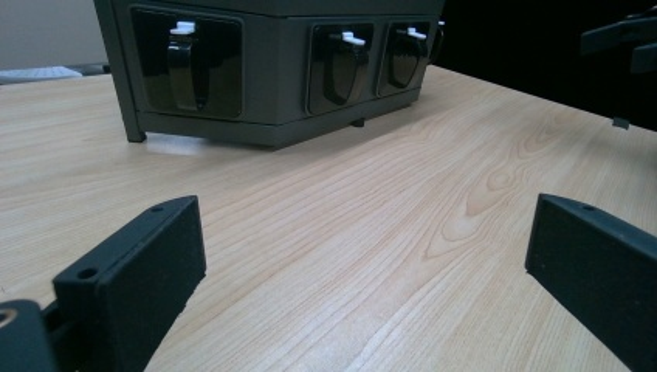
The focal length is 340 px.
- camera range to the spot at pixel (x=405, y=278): 0.216 metres
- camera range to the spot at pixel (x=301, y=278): 0.206 metres
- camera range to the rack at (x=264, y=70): 0.296 metres
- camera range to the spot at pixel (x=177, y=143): 0.333 metres
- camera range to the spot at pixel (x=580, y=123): 0.558 metres
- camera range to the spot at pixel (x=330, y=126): 0.389 metres
